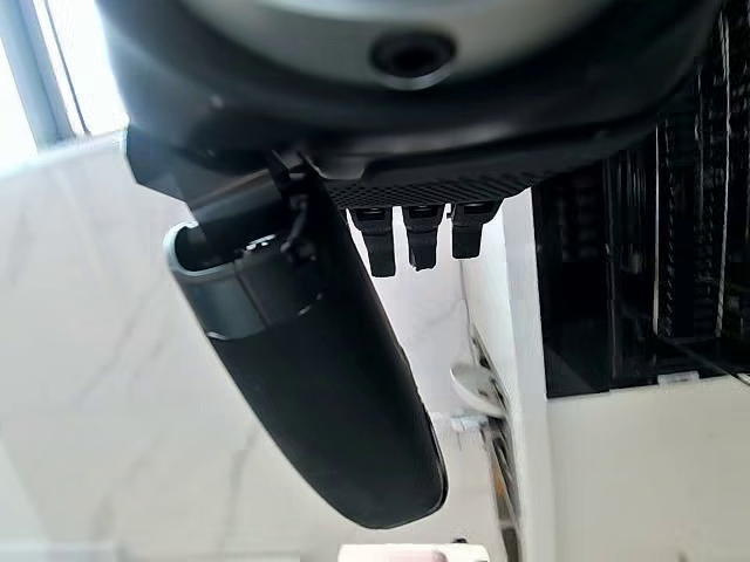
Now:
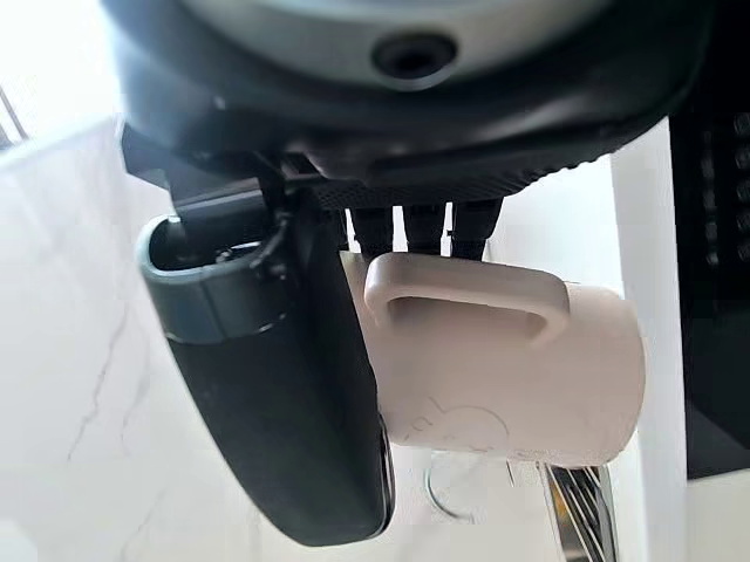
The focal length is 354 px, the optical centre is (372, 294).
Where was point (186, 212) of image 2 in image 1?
moved
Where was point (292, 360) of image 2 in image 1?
on the gripper
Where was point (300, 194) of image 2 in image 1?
on the gripper
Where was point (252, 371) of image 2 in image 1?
on the gripper
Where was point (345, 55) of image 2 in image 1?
on the gripper
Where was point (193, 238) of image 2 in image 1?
on the gripper
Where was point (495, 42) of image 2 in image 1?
on the gripper
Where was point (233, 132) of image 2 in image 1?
on the gripper
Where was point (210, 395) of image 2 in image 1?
on the gripper
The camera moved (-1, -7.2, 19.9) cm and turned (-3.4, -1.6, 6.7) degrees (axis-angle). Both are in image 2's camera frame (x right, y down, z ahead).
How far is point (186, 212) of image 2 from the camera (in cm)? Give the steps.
Same point in image 1: it moved, so can't triangulate
Depth ≈ 5.9 cm
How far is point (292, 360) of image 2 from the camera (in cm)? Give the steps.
Same point in image 1: it moves with the camera, so can't triangulate
Depth ≈ 6.2 cm
